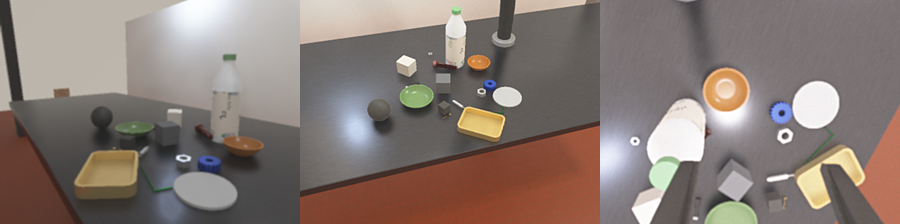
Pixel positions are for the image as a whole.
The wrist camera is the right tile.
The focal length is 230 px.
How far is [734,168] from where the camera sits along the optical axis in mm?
418

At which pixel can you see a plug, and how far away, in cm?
[778, 177], 46.6 cm

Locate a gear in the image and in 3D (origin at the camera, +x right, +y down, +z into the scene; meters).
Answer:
(782, 116), at (0.059, 0.007, 0.430)

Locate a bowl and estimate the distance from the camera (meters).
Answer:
(726,90), 0.408 meters

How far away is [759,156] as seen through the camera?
45.7 cm

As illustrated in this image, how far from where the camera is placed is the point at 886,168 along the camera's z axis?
4.278 feet

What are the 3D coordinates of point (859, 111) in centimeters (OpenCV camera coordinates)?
(21.5, -0.2, 47.0)

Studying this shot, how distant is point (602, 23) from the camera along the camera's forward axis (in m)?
0.348

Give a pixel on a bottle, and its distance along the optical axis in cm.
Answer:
[676, 140], 24.6 cm

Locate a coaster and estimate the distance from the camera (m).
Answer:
(815,104), 0.445 m

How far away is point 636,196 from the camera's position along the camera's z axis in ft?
1.423

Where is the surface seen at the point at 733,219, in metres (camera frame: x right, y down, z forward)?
(-0.036, 0.222, 0.479)

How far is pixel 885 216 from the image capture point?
4.559 feet

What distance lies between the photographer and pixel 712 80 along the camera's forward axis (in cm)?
39.2

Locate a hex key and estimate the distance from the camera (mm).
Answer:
(822, 145), 472 mm

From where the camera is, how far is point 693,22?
1.223 ft
